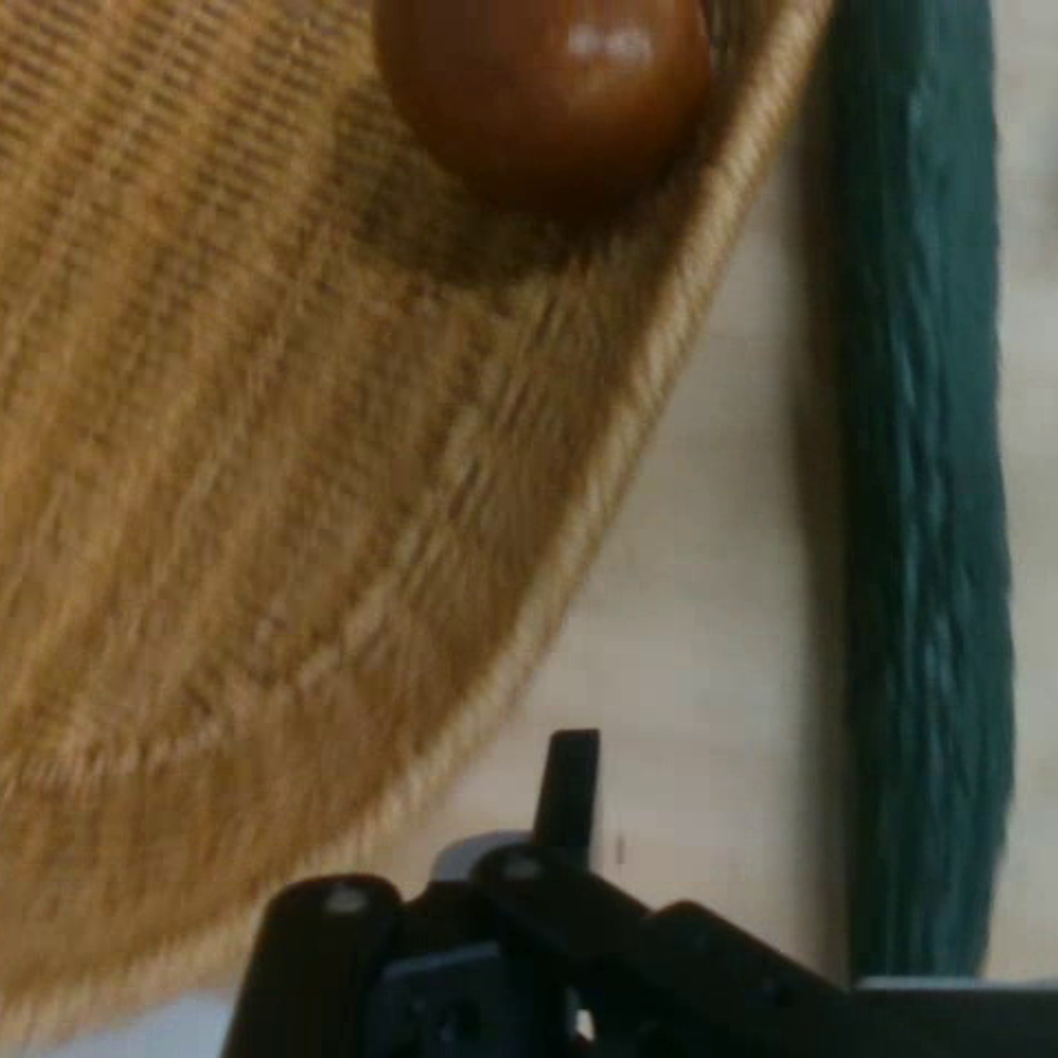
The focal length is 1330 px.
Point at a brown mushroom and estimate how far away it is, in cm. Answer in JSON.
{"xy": [547, 82], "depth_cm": 26.3}
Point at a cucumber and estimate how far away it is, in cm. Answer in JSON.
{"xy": [918, 552], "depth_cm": 27.4}
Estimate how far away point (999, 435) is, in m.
0.309
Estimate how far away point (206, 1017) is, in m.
0.290
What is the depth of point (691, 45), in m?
0.272
